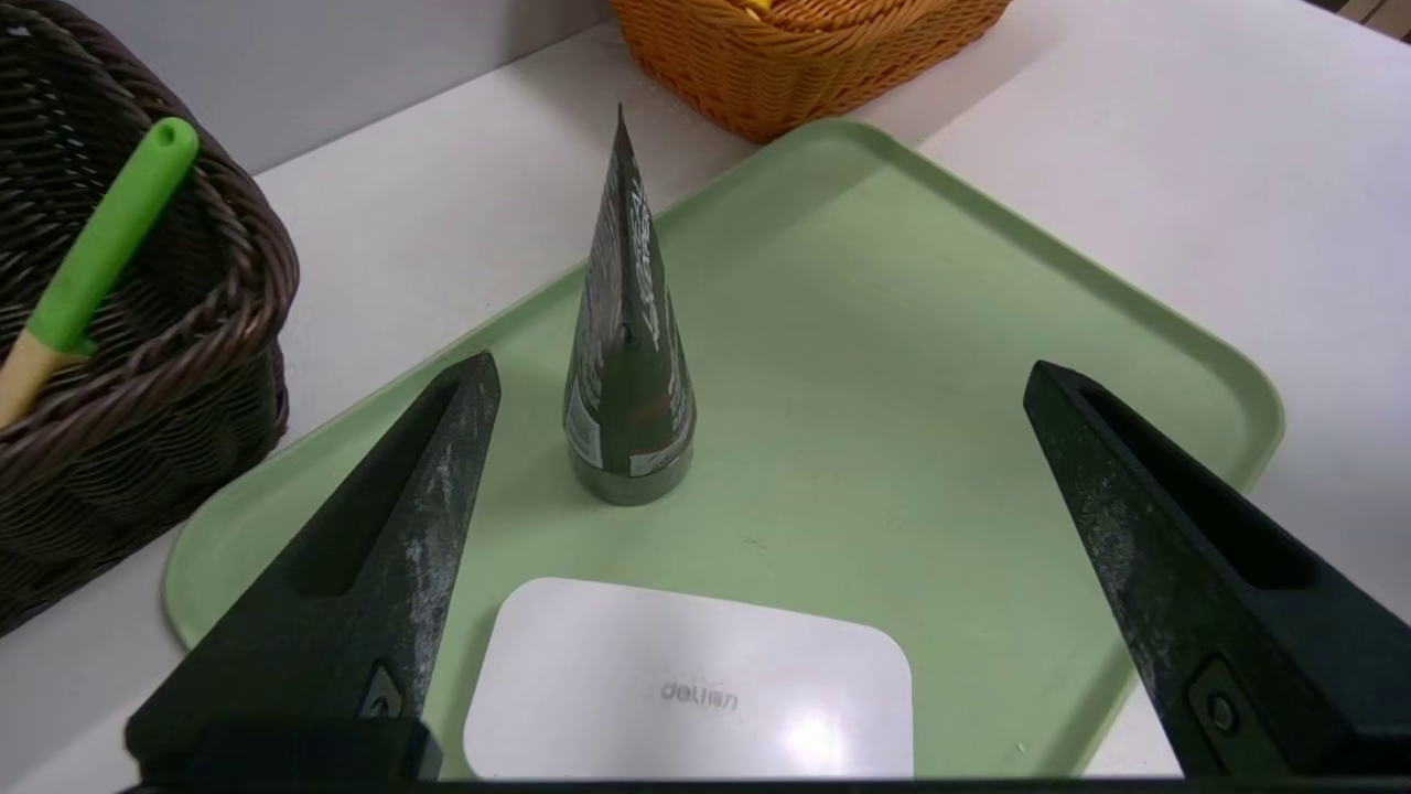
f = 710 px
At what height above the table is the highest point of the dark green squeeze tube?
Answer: Around 12.2 centimetres.
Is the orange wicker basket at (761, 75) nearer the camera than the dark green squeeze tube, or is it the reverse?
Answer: The dark green squeeze tube.
